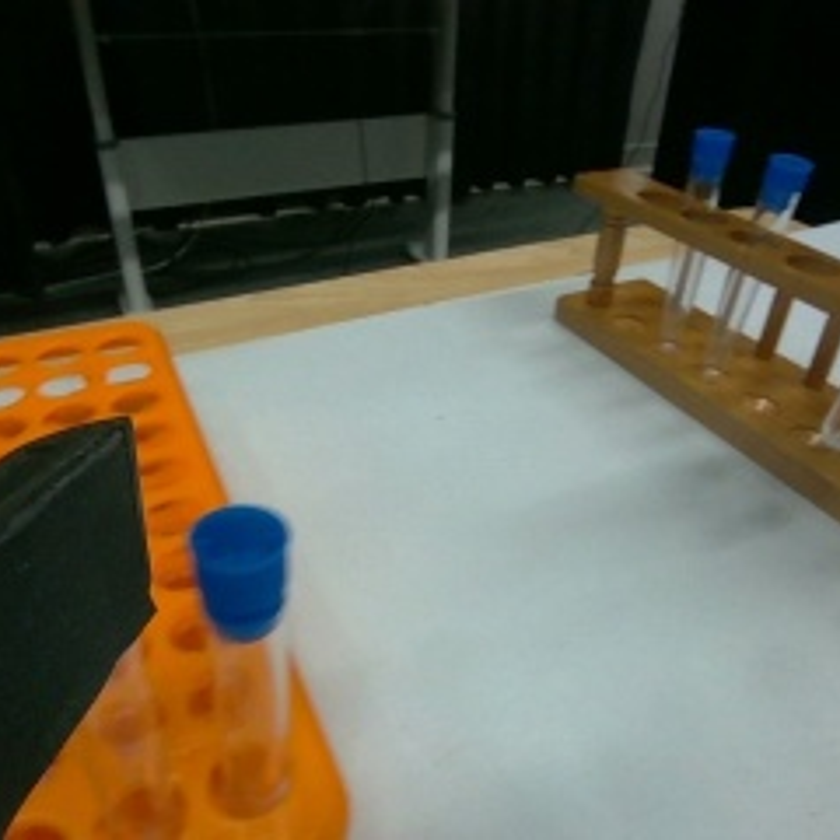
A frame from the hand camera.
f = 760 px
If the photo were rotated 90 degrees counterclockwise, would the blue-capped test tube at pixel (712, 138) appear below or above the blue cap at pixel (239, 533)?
above
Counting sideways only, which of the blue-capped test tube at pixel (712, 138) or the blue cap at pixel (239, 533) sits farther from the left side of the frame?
the blue-capped test tube
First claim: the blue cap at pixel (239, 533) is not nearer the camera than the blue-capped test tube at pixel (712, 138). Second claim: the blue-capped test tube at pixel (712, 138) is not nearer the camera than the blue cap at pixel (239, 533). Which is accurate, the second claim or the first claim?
the second claim
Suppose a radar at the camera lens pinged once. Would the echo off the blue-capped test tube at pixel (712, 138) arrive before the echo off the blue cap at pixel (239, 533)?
no
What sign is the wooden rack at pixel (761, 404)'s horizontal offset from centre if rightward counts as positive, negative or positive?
positive
